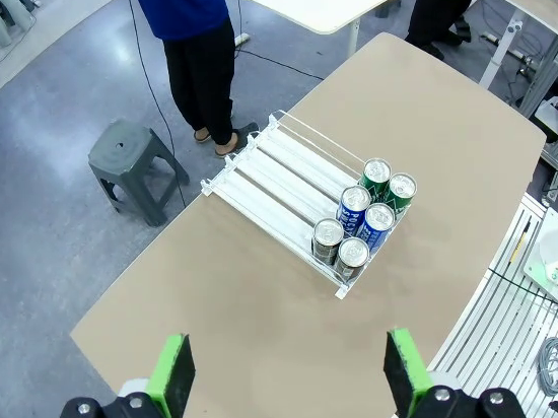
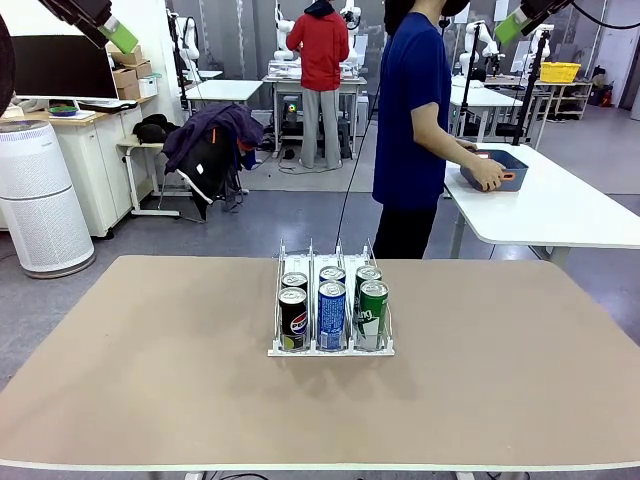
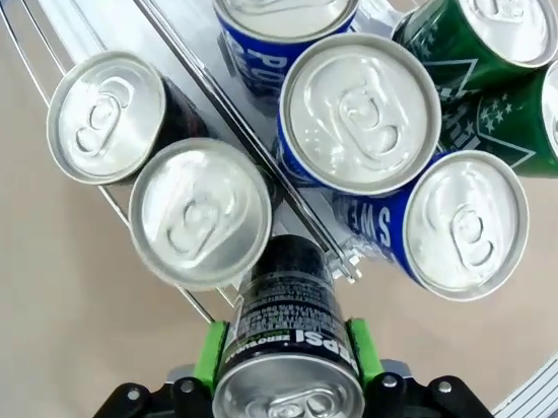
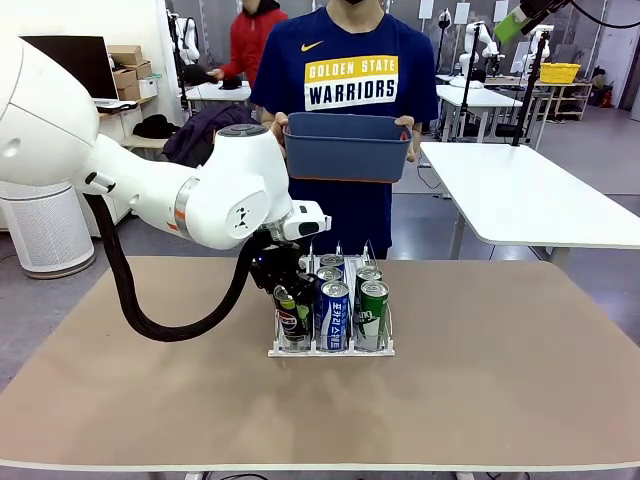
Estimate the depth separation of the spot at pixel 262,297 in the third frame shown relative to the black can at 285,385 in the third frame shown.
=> 3.4 cm
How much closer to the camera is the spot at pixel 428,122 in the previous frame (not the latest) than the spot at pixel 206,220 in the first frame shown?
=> 65.8 cm
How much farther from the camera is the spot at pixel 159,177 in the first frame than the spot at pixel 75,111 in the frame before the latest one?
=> 175.7 cm
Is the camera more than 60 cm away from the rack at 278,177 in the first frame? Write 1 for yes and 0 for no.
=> 1
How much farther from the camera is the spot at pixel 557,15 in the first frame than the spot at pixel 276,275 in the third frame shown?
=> 95.8 cm
